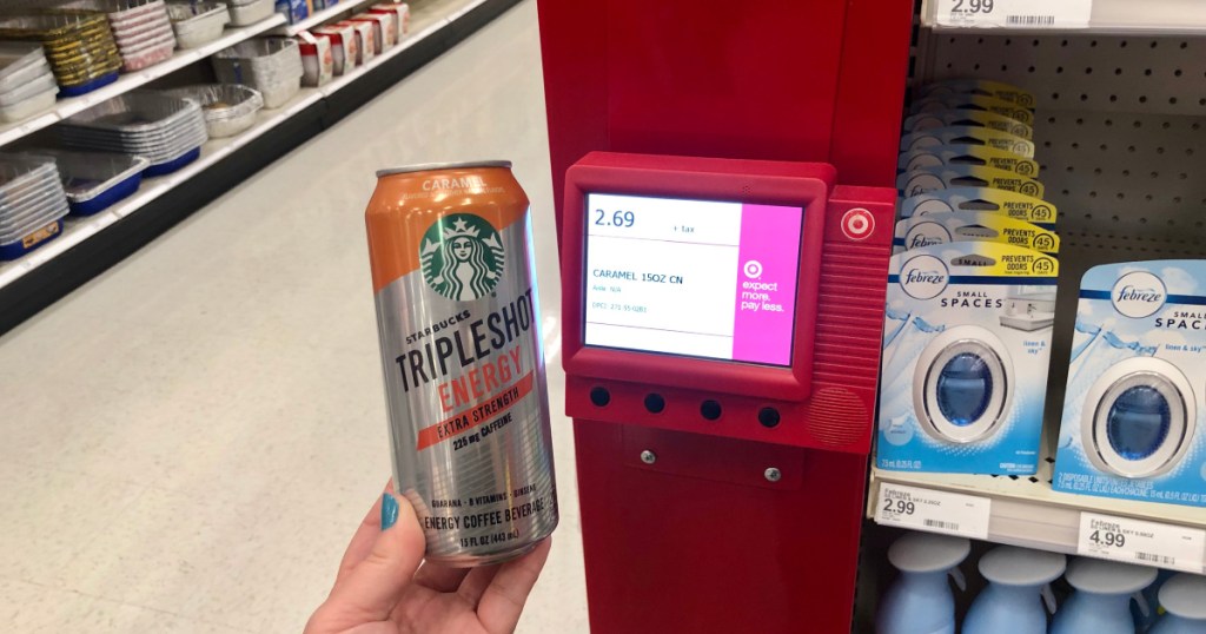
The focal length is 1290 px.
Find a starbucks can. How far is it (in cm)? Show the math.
Location: (462, 356)
Edges: (441, 164), (488, 563)
Apparent size = √((488 - 441)² + (563 - 164)²) = 402 px
Real size ≈ 17.9 cm
Distance = focal length · real size / apparent size = 1290 · 17.9 / 402 = 57.4 cm
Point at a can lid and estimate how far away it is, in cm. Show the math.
Location: (444, 166)
Edges: (378, 172), (510, 162)
Apparent size = √((510 - 378)² + (172 - 162)²) = 132 px
Real size ≈ 6.0 cm
Distance = focal length · real size / apparent size = 1290 · 6.0 / 132 = 58.6 cm
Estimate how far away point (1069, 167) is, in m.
0.853
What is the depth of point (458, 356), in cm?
57.0
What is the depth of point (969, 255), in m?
0.649
